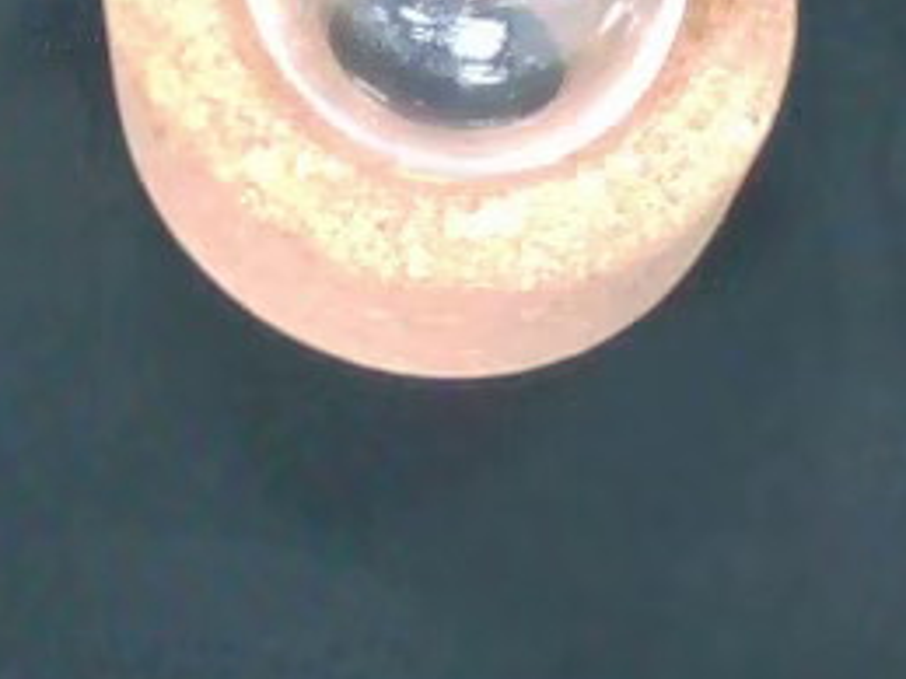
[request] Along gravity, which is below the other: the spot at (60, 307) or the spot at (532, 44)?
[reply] The spot at (60, 307).
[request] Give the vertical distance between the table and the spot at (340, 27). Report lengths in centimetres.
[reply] Roughly 3.6cm.
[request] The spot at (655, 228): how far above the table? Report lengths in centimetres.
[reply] Roughly 2.7cm.
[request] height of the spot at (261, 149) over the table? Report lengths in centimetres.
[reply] Roughly 2.9cm.
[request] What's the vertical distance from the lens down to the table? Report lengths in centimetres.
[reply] Roughly 24.9cm.
